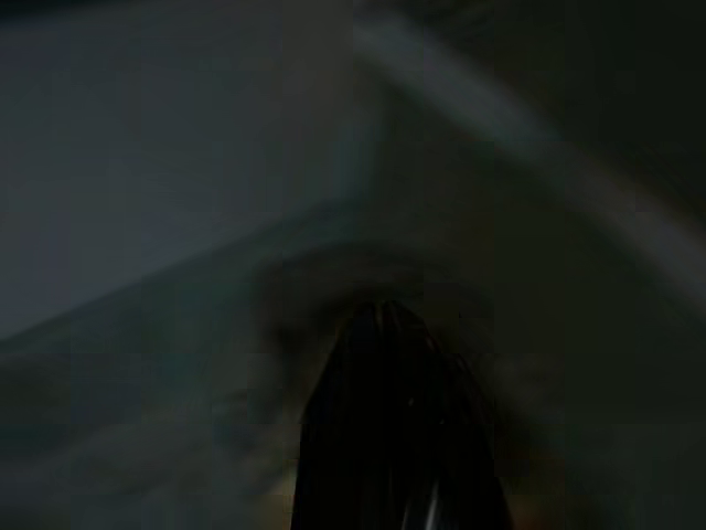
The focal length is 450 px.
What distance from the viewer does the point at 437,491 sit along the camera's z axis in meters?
0.064

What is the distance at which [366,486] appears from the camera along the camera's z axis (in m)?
0.063

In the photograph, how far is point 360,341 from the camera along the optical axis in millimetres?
87

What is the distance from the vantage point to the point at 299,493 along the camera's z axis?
0.066 m
